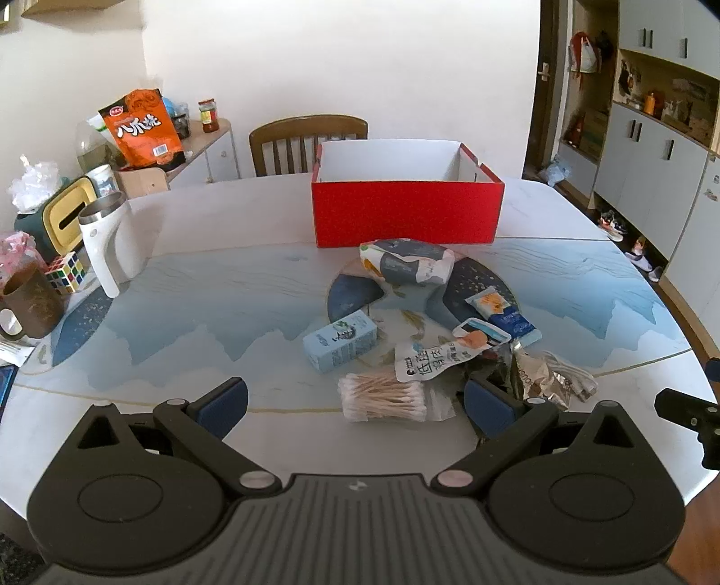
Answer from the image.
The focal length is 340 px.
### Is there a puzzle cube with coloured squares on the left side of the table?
Yes, a puzzle cube with coloured squares sits on the left side of the table.

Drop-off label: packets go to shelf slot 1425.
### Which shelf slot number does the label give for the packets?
The label gives shelf slot 1425.

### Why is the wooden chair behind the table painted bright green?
The chair isn't green; it is brown wood.

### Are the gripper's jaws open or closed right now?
The gripper is open, with a wide gap between its two jaws.

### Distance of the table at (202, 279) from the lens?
~0.472 m

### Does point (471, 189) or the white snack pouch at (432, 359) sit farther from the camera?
point (471, 189)

